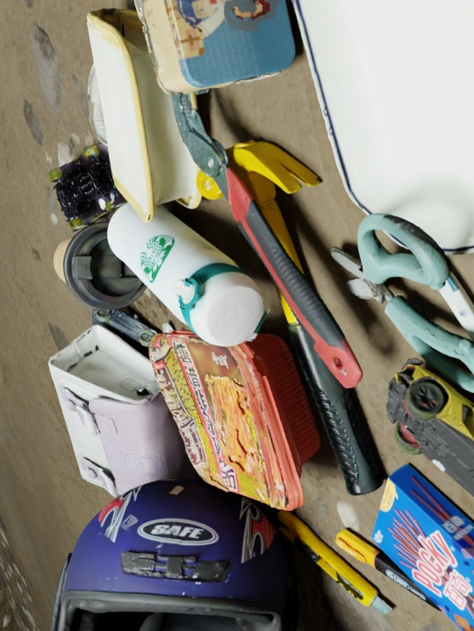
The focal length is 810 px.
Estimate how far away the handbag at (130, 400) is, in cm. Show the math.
Edge pixels: (82, 332), (143, 484)
Physical span across the line of sight ≈ 19.1 cm
Span in pixels = √((143 − 82)² + (484 − 332)²) = 164 px
Distance = focal length × physical span / span in pixels = 810 × 19.1 / 164 = 94.3 cm
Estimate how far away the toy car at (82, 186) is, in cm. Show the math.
Edge pixels: (78, 156), (104, 216)
Physical span across the line of sight ≈ 7.0 cm
Span in pixels = √((104 − 78)² + (216 − 156)²) = 65 px
Distance = focal length × physical span / span in pixels = 810 × 7.0 / 65 = 87.2 cm
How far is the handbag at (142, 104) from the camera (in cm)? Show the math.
Edge pixels: (99, 9), (151, 217)
Physical span across the line of sight ≈ 19.0 cm
Span in pixels = √((151 − 99)² + (217 − 9)²) = 214 px
Distance = focal length × physical span / span in pixels = 810 × 19.0 / 214 = 71.9 cm
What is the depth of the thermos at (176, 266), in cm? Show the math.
Edge pixels: (119, 207), (255, 336)
Physical span across the line of sight ≈ 16.1 cm
Span in pixels = √((255 − 119)² + (336 − 207)²) = 187 px
Distance = focal length × physical span / span in pixels = 810 × 16.1 / 187 = 69.7 cm
